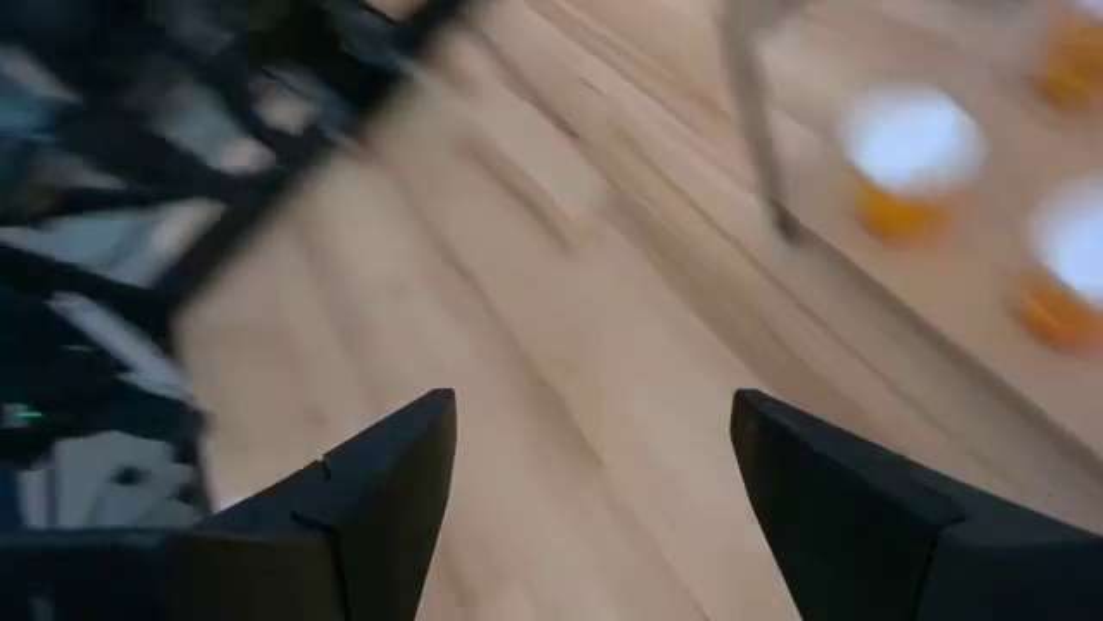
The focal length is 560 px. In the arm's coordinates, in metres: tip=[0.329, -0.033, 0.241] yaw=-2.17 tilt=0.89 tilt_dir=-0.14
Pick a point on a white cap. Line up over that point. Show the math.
White cap: at (914, 138)
Spot straight below the gripper: (779, 504)
Offset right in the picture: about 0.090 m
Offset up in the picture: about 0.136 m
Picture right, in the arm's axes = (cos(yaw), sin(yaw)) = (cos(-2.17), sin(-2.17)) = (-0.564, -0.826)
Picture up, in the arm's axes = (-sin(yaw), cos(yaw)) = (0.826, -0.564)
Move = offset right * picture right + offset up * picture up = 0.090 * (-0.564, -0.826) + 0.136 * (0.826, -0.564) = (0.062, -0.151) m
Target = tip + move = (0.329, -0.033) + (0.062, -0.151) = (0.391, -0.184) m
Length of the move = sqrt(0.062^2 + (-0.151)^2) = 0.163 m
Lined up before moving (within 0.02 m)? 0.163 >= 0.02, so no
